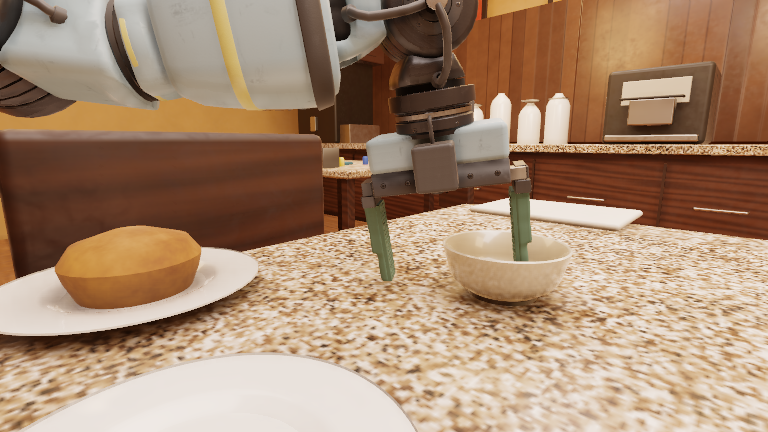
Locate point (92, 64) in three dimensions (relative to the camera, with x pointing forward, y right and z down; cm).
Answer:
(24.3, -18.3, -9.5)

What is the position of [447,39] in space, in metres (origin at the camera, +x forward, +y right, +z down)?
(0.261, 0.043, -0.119)

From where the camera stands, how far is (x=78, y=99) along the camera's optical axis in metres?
0.291

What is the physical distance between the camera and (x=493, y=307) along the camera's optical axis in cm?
32.3

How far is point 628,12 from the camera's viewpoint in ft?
11.459

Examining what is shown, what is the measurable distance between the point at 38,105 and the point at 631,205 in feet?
10.042

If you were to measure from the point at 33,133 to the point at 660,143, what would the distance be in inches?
117.41

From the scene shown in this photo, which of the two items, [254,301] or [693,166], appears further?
[693,166]

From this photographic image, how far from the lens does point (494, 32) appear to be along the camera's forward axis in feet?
14.312

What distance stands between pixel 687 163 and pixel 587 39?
1917 mm

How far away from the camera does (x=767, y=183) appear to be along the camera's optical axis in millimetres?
2183

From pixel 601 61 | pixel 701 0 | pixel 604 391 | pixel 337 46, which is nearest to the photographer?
pixel 604 391

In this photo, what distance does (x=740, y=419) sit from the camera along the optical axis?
0.192 m

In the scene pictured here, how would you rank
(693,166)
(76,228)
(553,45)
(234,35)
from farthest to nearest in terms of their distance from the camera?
(553,45)
(693,166)
(76,228)
(234,35)

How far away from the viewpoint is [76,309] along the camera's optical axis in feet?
1.010

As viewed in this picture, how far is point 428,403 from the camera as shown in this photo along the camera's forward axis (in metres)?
0.204

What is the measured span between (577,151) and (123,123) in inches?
180.47

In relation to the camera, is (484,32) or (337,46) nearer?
(337,46)

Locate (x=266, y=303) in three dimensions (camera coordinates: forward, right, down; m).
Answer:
(0.331, -0.100, 0.075)

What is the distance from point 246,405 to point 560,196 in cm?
312.1

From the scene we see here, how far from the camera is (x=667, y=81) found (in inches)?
93.60

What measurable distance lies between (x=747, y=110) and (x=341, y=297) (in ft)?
13.359

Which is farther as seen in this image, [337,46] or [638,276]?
[638,276]
